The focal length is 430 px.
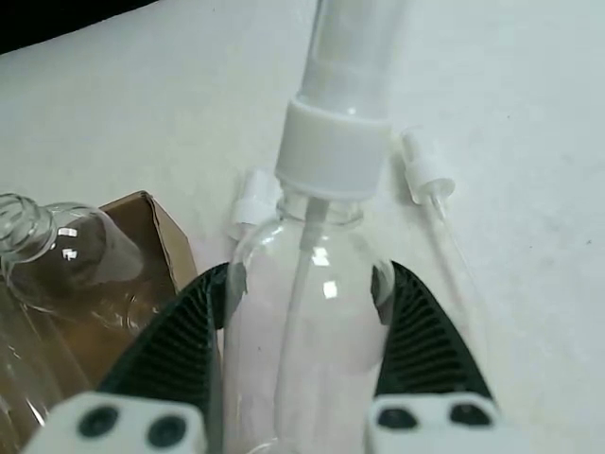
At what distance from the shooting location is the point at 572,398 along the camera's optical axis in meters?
0.19

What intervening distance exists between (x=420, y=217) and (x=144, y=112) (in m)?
0.22

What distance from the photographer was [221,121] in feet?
1.00

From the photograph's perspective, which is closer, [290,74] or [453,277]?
[453,277]

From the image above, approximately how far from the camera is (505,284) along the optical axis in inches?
8.57

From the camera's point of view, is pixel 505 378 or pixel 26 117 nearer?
pixel 505 378

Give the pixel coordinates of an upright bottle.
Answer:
(307, 322)

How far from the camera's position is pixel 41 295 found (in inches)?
6.32

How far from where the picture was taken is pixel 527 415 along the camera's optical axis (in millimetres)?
188

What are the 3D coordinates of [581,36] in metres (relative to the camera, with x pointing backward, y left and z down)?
(-0.299, -0.190, -0.134)

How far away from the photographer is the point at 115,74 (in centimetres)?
34.7

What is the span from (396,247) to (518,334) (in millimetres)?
73

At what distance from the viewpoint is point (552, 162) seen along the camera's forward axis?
24.9 centimetres

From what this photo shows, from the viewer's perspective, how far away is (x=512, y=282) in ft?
0.71

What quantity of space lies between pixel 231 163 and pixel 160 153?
0.05 meters

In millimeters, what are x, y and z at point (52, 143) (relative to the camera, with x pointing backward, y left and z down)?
(-319, 193, -63)

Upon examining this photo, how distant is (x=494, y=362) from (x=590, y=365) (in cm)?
4.1
